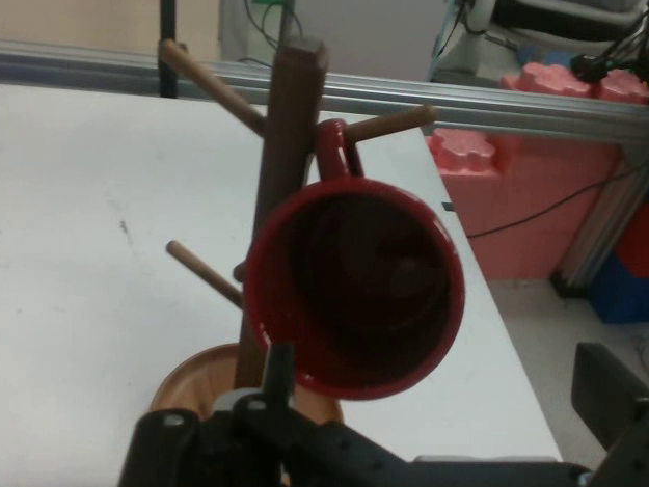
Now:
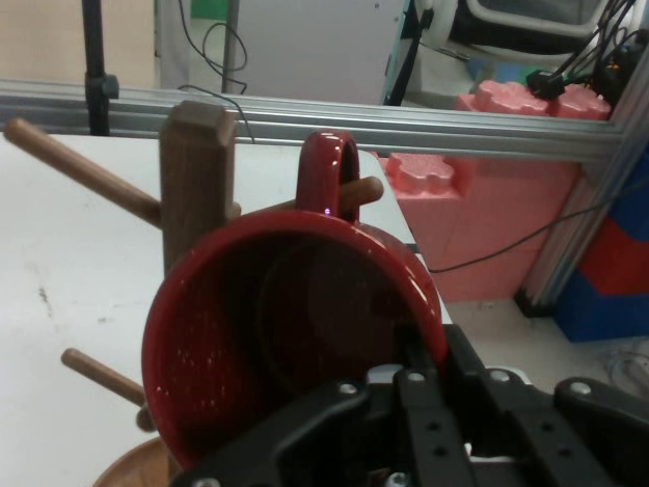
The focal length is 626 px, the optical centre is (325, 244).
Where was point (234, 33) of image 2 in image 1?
[290, 12]
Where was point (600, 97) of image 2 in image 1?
[644, 82]
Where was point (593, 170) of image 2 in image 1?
[633, 153]
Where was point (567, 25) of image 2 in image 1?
[611, 12]
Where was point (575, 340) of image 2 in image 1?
[609, 321]
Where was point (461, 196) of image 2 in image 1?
[501, 174]
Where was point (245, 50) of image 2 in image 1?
[300, 26]
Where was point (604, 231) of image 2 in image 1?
[642, 214]
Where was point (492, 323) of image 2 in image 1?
[527, 301]
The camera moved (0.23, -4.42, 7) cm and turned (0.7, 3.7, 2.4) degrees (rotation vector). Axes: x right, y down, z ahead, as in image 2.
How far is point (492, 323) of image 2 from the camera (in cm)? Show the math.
Match in image 1: (527, 301)
Lens distortion: small
With the camera's turn undone = (527, 301) rotated by (-0.7, -3.7, -2.4) degrees = (486, 300)
Parallax in y = 300 - 323 = -23 px
Pixels from centre = 300 - 244 = 56 px
Depth = (focal length × move down - pixels from centre × move ahead) / parallax = (626 × (-4.42) - 56 × 7) / (-23) = (-2766.92 - 392) / (-23) = -3158.92 / (-23) = 137.3 cm
